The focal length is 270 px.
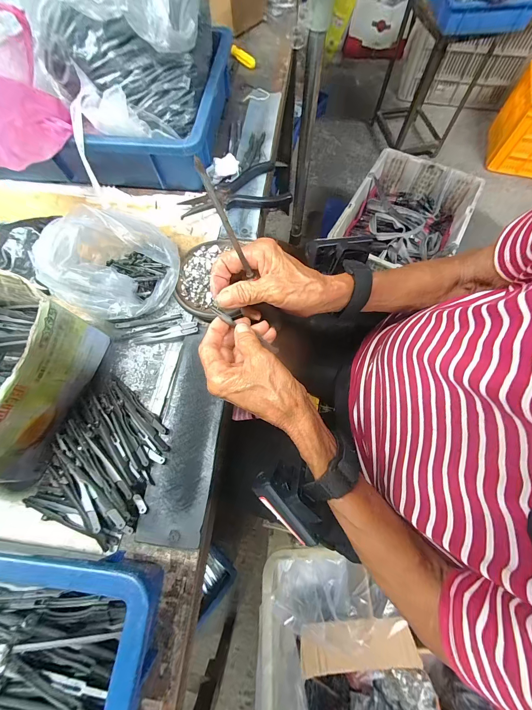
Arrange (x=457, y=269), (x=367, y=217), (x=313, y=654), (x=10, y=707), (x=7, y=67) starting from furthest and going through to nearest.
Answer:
(x=367, y=217), (x=313, y=654), (x=7, y=67), (x=457, y=269), (x=10, y=707)

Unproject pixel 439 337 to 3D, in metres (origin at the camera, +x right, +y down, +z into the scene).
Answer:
(0.160, -0.016, 0.251)

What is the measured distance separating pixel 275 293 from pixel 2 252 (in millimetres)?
380

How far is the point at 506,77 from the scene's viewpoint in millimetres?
1340

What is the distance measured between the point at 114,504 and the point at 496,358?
12.84 inches

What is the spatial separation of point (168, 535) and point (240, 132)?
569mm

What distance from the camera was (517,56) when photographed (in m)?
1.26

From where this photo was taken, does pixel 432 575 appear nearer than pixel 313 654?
Yes

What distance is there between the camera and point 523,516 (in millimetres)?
170

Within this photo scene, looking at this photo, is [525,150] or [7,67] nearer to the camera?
[7,67]

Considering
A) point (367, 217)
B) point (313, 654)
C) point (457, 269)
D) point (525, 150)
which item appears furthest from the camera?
point (525, 150)

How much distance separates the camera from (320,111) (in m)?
1.57

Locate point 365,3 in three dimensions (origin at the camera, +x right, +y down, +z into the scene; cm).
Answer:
(52.0, -184.4, 142.8)

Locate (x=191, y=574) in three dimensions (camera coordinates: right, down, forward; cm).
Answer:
(-6.6, 19.4, 24.0)

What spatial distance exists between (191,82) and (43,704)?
0.62 meters

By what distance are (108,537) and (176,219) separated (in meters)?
0.38

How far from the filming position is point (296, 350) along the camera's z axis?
0.43 metres

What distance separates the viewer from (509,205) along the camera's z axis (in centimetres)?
121.0

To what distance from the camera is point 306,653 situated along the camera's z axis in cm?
51.7

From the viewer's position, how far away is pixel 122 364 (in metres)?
0.32

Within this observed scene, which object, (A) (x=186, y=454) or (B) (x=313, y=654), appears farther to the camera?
(B) (x=313, y=654)

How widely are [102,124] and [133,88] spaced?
0.07 metres

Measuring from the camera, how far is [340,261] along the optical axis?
285mm
